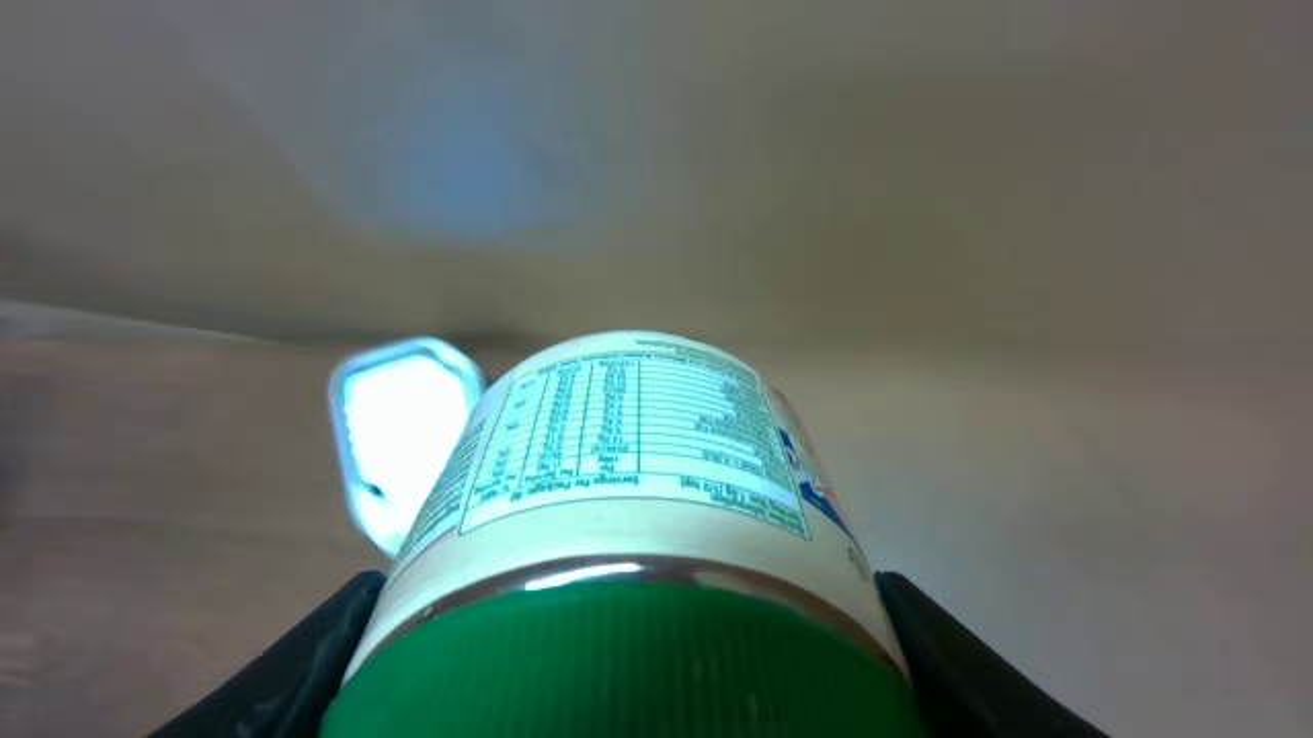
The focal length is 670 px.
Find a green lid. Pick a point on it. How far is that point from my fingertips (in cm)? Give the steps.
Where the fingertips would meet: at (649, 609), depth ≈ 9.5 cm
Green lid: at (604, 657), depth ≈ 5.7 cm
Forward = object depth − fingertip depth = 5.7 − 9.5 = -3.8 cm
Right of the fingertips ≈ -0.4 cm
Down from the fingertips ≈ -1.0 cm
Total distance = √(forward² + right² + down²) = √((-3.8)² + (-0.4)² + (-1.0)²) = 3.9 cm
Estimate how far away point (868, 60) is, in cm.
26.1
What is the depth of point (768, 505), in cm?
7.6
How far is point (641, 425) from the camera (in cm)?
8.3
